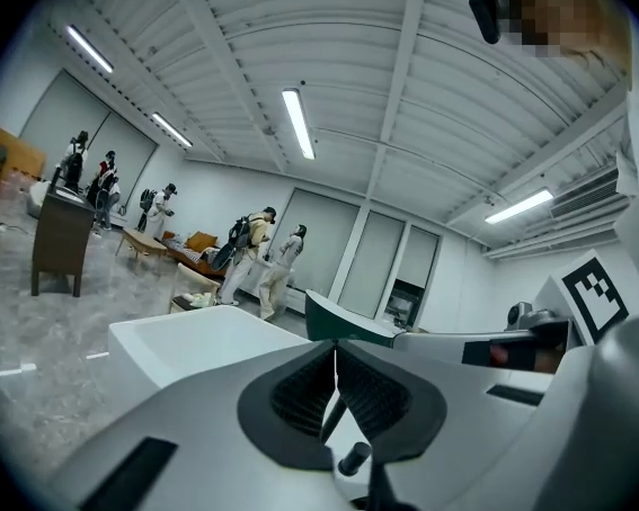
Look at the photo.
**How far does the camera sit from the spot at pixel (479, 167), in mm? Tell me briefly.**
From the viewpoint of this photo, the spot at pixel (479, 167) is 1522 mm away.

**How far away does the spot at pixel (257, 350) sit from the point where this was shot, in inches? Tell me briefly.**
The spot at pixel (257, 350) appears at a camera distance of 35.7 in.

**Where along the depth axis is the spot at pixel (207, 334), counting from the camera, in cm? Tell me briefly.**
Relative to the camera, the spot at pixel (207, 334) sits at a depth of 77.6 cm.

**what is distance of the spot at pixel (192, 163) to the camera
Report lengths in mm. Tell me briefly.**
The distance between the lens and the spot at pixel (192, 163) is 4319 mm.

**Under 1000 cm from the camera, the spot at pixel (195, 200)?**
yes

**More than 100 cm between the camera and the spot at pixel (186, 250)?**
yes

